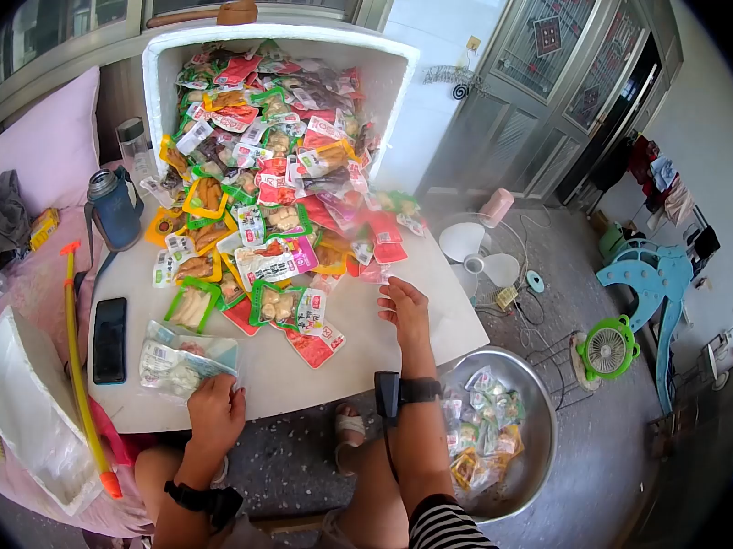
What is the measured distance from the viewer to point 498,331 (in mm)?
1218

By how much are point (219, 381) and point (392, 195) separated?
557mm

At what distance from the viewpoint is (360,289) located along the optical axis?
1.718 ft

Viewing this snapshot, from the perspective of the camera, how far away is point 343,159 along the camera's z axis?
0.579 meters

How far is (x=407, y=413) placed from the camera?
0.374 m

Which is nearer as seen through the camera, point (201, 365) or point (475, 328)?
point (201, 365)

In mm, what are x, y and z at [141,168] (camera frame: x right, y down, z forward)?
(-563, -272, 500)

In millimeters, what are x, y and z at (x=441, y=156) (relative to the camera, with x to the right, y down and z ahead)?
(365, -566, 1235)

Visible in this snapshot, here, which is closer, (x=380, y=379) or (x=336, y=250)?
(x=380, y=379)

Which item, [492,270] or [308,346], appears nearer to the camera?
[308,346]

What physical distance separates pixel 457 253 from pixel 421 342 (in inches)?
27.94

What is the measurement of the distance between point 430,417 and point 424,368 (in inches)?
2.92

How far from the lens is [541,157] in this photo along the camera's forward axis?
59.57 inches

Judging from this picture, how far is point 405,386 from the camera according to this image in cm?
38.3

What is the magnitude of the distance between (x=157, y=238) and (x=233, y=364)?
0.298m

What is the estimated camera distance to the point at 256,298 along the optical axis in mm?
431

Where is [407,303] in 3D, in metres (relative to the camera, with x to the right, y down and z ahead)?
(0.065, 0.045, 0.435)

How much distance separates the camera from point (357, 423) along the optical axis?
0.763m

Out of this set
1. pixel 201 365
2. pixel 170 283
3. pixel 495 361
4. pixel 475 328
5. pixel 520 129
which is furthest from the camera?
pixel 520 129

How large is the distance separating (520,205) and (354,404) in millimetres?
1892

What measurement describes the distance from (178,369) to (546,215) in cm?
269.7

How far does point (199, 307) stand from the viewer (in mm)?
407

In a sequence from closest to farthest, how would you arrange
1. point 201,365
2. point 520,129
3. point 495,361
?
1. point 201,365
2. point 495,361
3. point 520,129
